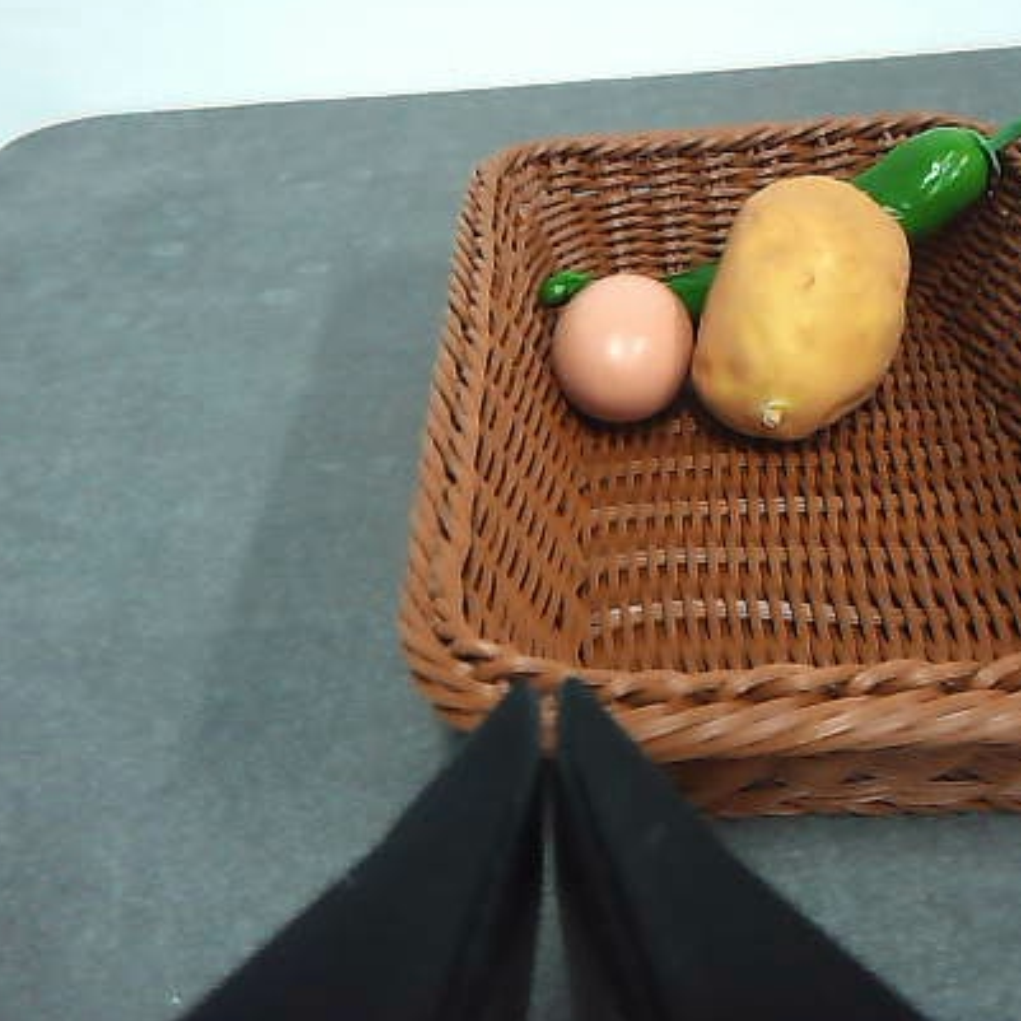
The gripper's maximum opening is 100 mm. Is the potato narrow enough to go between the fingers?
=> yes
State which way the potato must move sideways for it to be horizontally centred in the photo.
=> left
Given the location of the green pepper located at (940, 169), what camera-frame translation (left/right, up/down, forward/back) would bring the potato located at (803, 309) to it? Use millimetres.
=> right 62 mm, up 55 mm and forward 76 mm
